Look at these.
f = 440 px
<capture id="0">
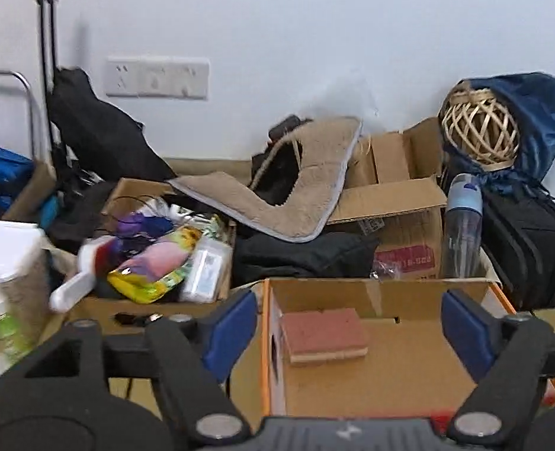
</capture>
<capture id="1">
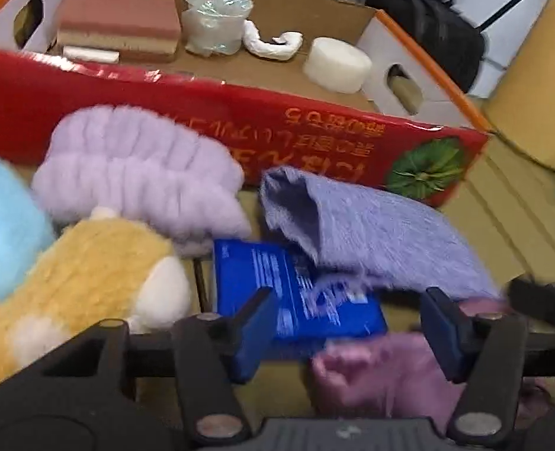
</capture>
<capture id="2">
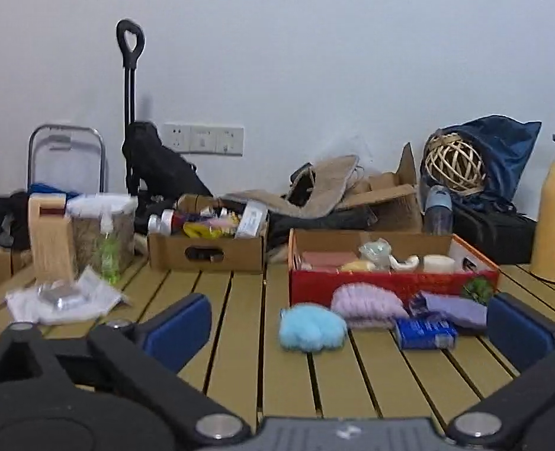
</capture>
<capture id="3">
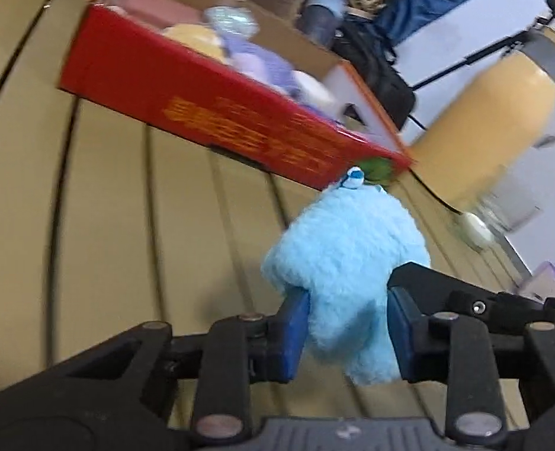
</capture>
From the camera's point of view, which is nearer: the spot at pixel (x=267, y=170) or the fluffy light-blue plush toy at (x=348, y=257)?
fluffy light-blue plush toy at (x=348, y=257)
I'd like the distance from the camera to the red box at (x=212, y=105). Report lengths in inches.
12.3
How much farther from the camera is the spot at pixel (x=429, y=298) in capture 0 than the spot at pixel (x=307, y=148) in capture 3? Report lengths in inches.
8.5
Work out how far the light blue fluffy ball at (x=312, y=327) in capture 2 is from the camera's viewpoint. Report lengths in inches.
20.7
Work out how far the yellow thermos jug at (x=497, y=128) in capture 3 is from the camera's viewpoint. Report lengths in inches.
21.1
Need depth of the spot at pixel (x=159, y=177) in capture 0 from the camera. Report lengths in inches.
33.4
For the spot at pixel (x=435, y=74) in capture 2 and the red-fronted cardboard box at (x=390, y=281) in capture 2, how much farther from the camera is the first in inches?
26.5
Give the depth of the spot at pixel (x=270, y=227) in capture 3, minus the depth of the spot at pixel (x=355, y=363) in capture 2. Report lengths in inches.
-6.9
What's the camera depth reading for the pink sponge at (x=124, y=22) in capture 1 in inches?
11.5
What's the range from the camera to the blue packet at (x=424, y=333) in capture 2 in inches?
20.4
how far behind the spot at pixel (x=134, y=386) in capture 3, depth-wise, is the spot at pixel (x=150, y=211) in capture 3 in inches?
7.3
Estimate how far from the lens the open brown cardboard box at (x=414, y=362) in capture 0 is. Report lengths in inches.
20.5
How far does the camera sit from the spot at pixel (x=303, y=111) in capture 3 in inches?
13.1
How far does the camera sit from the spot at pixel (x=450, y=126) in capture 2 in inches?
49.1
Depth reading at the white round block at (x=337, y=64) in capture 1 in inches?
14.3
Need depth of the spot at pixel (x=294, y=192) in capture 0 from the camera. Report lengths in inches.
28.7
